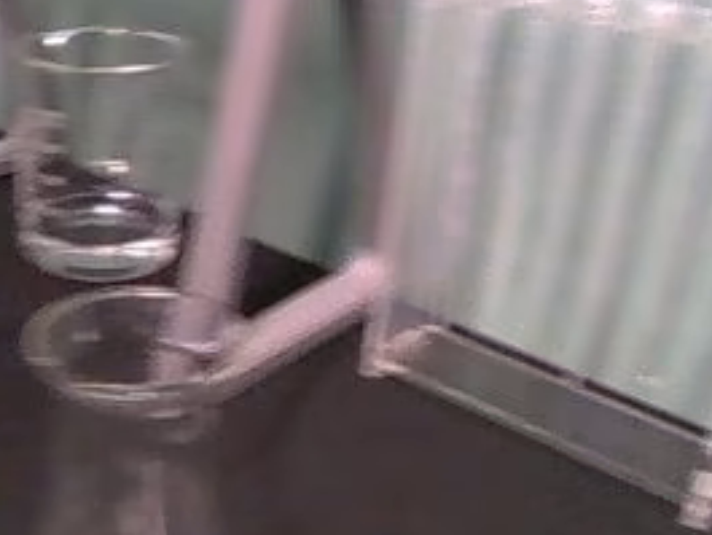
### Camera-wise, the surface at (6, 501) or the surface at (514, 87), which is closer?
the surface at (6, 501)

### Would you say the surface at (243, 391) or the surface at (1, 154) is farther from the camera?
the surface at (1, 154)

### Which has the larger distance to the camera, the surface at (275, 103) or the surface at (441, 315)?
the surface at (441, 315)

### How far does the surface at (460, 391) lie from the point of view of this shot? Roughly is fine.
0.49 m

